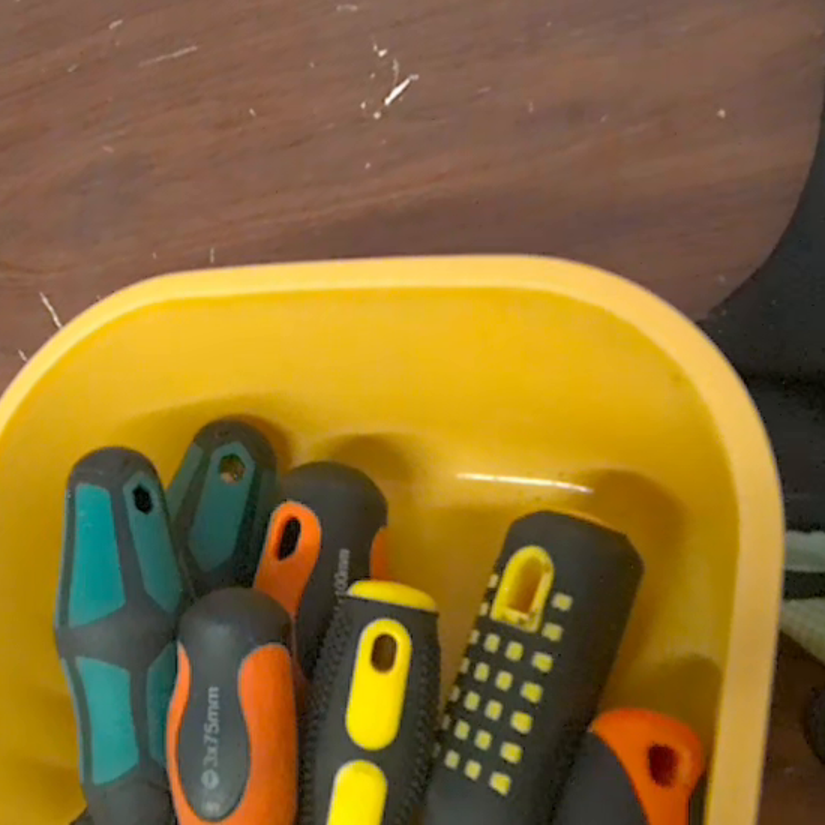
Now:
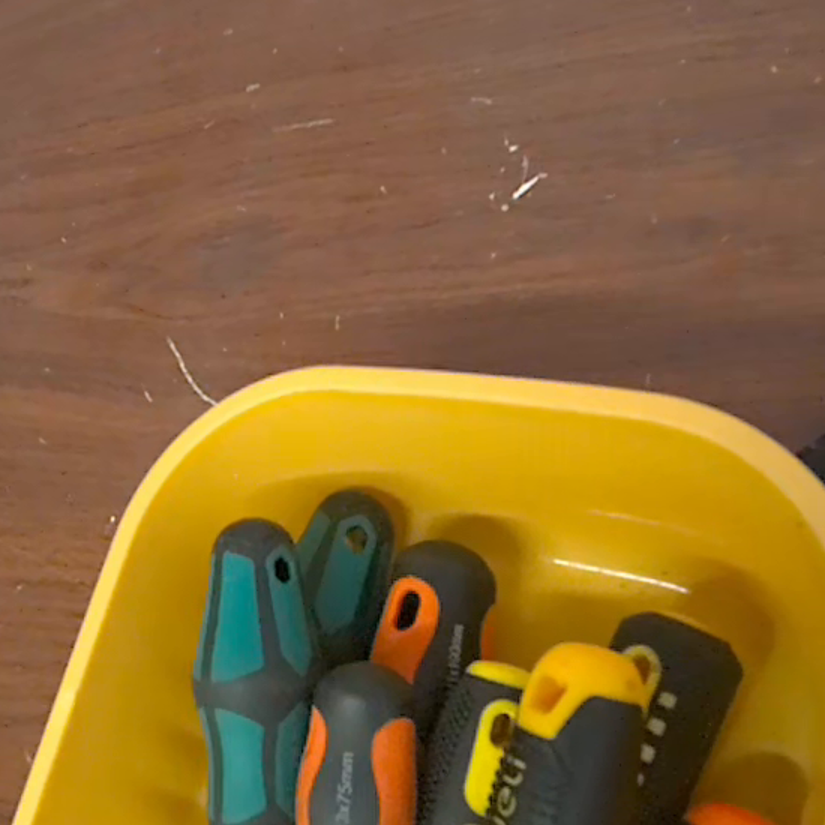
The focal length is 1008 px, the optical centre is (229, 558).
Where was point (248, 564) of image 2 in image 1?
[104, 495]
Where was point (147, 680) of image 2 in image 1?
[8, 639]
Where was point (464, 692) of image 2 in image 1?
[343, 615]
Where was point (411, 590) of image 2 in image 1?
[292, 515]
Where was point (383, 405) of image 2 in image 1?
[233, 309]
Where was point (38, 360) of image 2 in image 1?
out of view
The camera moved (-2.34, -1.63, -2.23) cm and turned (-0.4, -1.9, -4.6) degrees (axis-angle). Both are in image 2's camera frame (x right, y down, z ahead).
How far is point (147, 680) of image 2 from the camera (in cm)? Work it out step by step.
Same point in image 1: (8, 639)
Lens distortion: small
Without the rotation = (8, 639) rotated by (0.4, 1.9, 4.6) degrees = (37, 615)
Disparity in x = 37 - 147 = -110 px
Pixels from centre = 37 - 229 = -192 px
Depth = (focal length × move right - pixels from centre × move ahead) / disparity = (1008 × (-2.34) - (-192) × (-2.23)) / (-110) = (-2358.72 - 428.16) / (-110) = -2786.88 / (-110) = 25.3 cm
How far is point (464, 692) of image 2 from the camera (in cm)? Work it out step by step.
Same point in image 1: (343, 615)
Lens distortion: small, but non-square pixels can throw off triangulation
Depth by eye ≈ 22.3 cm
